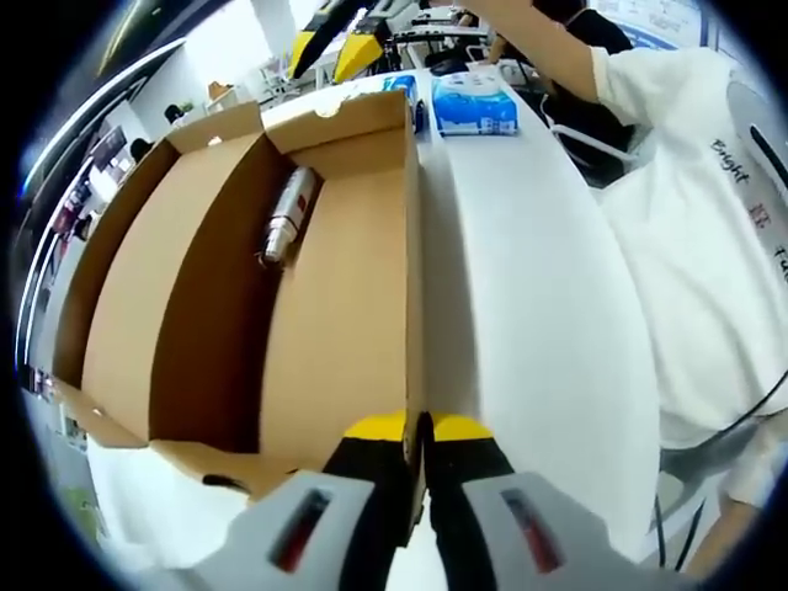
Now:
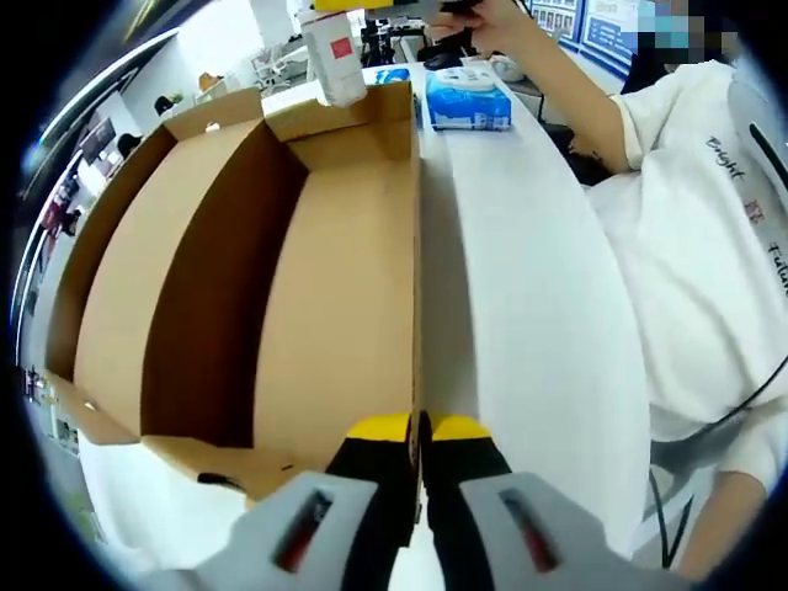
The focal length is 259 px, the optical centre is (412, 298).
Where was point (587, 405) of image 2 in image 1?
[593, 413]
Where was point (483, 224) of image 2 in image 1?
[488, 229]
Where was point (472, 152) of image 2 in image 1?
[477, 157]
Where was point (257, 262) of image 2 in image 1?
[266, 268]
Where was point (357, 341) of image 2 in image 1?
[361, 346]
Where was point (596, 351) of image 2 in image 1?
[603, 357]
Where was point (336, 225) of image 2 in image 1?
[343, 232]
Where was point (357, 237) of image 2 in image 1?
[363, 243]
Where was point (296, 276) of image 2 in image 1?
[303, 281]
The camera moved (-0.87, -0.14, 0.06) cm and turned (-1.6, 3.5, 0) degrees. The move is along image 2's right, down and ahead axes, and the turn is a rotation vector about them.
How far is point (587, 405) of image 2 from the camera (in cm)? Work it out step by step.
Match in image 1: (593, 413)
Lens distortion: too large to triangulate
Depth by eye ≈ 13.8 cm
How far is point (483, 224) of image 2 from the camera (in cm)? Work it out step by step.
Match in image 1: (488, 229)
Lens distortion: small
With the camera's turn undone = (488, 229) rotated by (1.6, -3.5, 0) degrees = (472, 222)
Parallax in x = 472 - 483 = -11 px
Pixels from centre = 472 - 412 = 60 px
Depth = (focal length · move right - pixels from centre · move ahead) / parallax = (259 · (-0.87) - 60 · 0.06) / (-11) = (-225.33 - 3.6) / (-11) = -228.93 / (-11) = 20.8 cm
